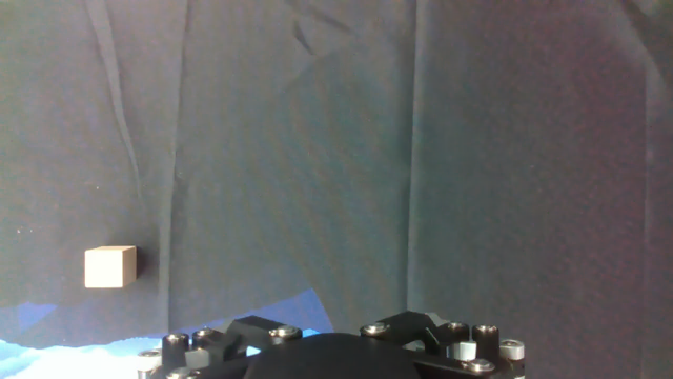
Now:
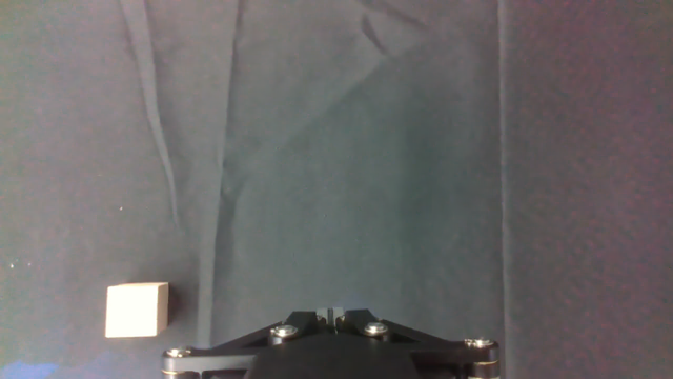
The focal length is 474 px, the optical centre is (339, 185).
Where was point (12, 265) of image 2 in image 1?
[18, 231]
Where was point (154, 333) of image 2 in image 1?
[120, 285]
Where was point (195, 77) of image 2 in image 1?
[151, 79]
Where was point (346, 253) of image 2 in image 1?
[277, 225]
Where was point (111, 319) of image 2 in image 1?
[89, 274]
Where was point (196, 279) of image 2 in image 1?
[156, 244]
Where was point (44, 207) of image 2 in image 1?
[39, 187]
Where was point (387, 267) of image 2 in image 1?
[311, 237]
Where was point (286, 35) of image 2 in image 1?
[227, 40]
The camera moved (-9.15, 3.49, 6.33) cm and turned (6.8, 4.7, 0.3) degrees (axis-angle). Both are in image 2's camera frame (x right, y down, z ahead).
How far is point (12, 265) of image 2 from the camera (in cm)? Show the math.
Match in image 1: (18, 231)
Lens distortion: small
With the camera's turn undone = (18, 231) rotated by (-6.8, -4.7, -0.3) degrees = (-49, 296)
Shift in x = -49 - 12 = -61 px
Pixels from centre = -49 - 339 = -388 px
Depth = (focal length · move right - pixels from centre · move ahead) / shift = (474 · (-9.15) - (-388) · 6.33) / (-61) = (-4337.1 - (-2456.04)) / (-61) = -1881.06 / (-61) = 30.8 cm
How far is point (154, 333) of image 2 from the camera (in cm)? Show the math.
Match in image 1: (120, 285)
Lens distortion: small
With the camera's turn undone = (120, 285) rotated by (-6.8, -4.7, -0.3) degrees = (63, 353)
Shift in x = 63 - 154 = -91 px
Pixels from centre = 63 - 339 = -276 px
Depth = (focal length · move right - pixels from centre · move ahead) / shift = (474 · (-9.15) - (-276) · 6.33) / (-91) = (-4337.1 - (-1747.08)) / (-91) = -2590.02 / (-91) = 28.5 cm
